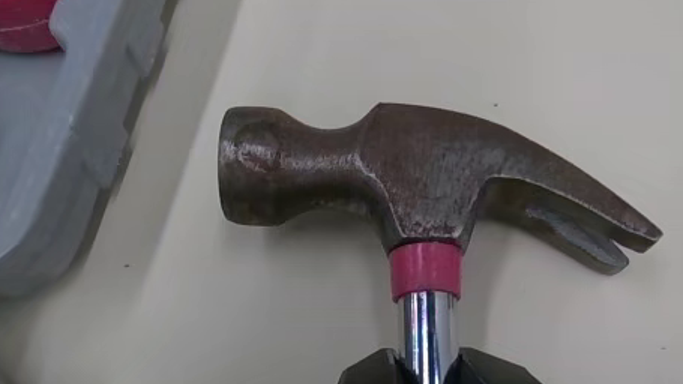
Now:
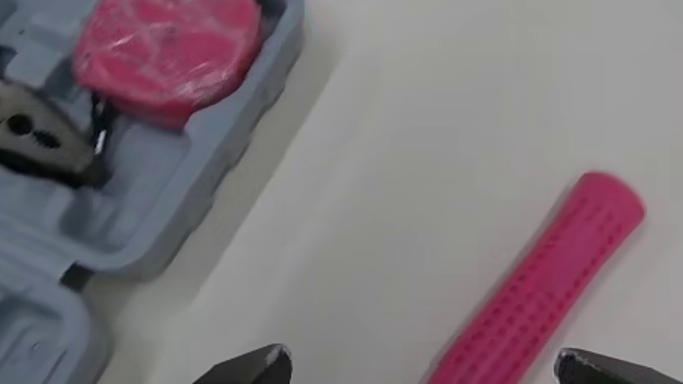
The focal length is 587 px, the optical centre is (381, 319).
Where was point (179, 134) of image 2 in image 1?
[52, 45]
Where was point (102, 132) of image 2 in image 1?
out of view
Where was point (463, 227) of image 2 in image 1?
[531, 82]
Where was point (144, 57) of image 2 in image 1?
out of view
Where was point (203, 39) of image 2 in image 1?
out of view
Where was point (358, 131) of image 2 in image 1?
out of view
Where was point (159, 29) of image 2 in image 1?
out of view
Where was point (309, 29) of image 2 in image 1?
out of view
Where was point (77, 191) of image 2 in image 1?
out of view
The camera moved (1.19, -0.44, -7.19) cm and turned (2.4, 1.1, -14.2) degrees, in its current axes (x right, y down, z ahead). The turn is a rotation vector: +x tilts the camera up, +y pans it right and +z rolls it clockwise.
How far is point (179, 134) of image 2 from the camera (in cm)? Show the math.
In image 1: (52, 45)
Lens distortion: small
With the camera's turn undone = (52, 45) rotated by (-2.4, -1.1, 14.2) degrees = (118, -1)
Disparity in y = -1 − 134 = -135 px
Pixels from centre = -1 − 319 = -320 px
Depth = (focal length × move down − pixels from centre × move ahead) ÷ disparity = (587 × (-0.44) − (-320) × (-7.19)) ÷ (-135) = (-258.28 − 2300.8) ÷ (-135) = -2559.08 ÷ (-135) = 19.0 cm
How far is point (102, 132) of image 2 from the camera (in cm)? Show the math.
In image 1: out of view, so can't triangulate
Depth ≈ 19.2 cm
